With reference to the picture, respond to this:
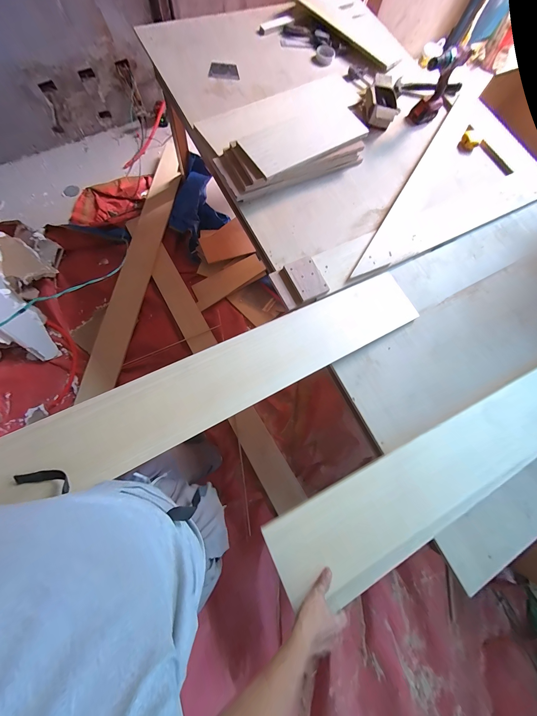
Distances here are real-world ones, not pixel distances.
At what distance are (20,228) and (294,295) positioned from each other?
1792 millimetres

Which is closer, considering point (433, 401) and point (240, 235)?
point (433, 401)

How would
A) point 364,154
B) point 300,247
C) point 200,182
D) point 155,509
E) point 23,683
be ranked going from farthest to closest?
point 200,182
point 364,154
point 300,247
point 155,509
point 23,683

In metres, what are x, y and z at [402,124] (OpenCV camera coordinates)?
(0.579, -1.013, 1.079)

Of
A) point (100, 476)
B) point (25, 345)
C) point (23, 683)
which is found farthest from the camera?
point (25, 345)

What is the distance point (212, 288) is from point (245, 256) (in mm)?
301

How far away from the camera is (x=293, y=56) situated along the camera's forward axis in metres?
1.101

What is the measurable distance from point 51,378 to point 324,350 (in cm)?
153.8

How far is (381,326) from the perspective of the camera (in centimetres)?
81.0

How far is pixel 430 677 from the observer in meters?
1.192

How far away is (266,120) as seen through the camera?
921mm

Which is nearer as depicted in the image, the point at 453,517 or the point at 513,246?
the point at 453,517

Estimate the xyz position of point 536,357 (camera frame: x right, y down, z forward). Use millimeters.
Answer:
(868, -1, 807)

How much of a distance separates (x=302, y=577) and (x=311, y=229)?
3.409ft

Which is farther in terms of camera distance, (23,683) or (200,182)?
(200,182)

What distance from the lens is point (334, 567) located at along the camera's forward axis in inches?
23.37

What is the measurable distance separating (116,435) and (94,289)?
131.9 centimetres

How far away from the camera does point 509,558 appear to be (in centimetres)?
67.1

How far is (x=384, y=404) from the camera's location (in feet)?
2.471

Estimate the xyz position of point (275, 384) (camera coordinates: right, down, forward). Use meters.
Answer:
(0.018, 0.072, 0.679)

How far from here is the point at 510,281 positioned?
3.010 feet

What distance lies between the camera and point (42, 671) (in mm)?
153

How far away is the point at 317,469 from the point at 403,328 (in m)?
0.911
